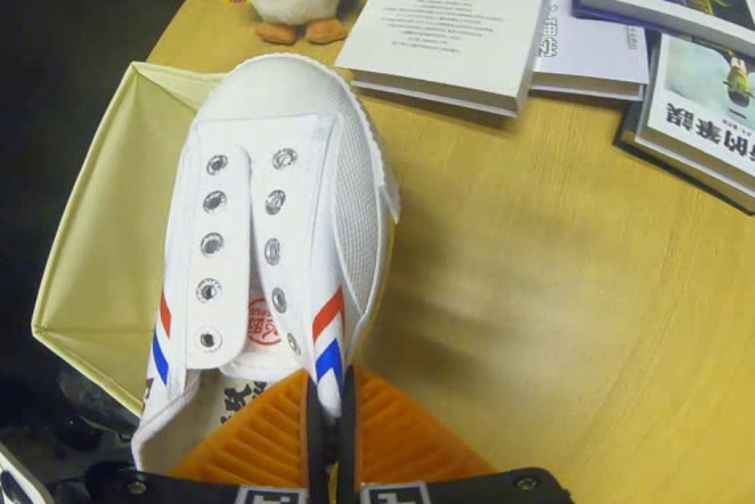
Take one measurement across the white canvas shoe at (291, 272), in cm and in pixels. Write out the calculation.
Actual span ≈ 7.6 cm
Edges: (163, 254), (380, 286)
Apparent span = sqrt((380 - 163)^2 + (286 - 254)^2) = 219 px
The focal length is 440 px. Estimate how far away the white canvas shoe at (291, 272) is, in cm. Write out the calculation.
Depth = focal length * actual span / apparent span = 440 * 7.6 / 219 = 15.3 cm
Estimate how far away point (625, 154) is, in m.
0.333
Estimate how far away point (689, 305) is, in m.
0.276
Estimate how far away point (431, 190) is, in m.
0.390
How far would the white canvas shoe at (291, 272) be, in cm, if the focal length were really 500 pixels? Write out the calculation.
Depth = focal length * actual span / apparent span = 500 * 7.6 / 219 = 17.4 cm
